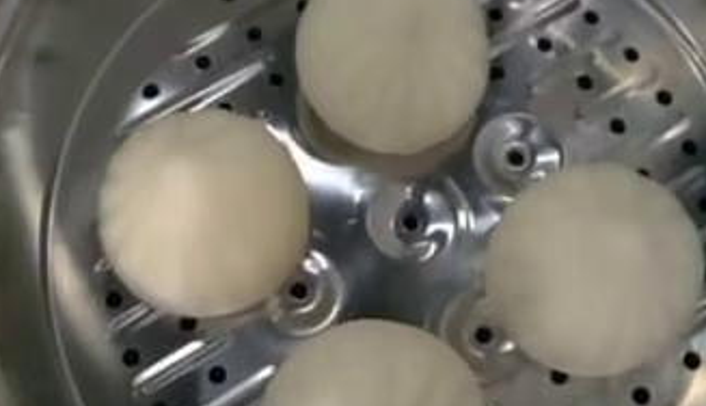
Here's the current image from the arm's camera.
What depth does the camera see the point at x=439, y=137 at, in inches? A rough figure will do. about 11 inches
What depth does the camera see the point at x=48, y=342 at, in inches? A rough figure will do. about 10 inches
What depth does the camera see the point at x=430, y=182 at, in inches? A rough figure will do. about 11 inches
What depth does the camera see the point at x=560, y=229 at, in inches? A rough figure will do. about 10 inches
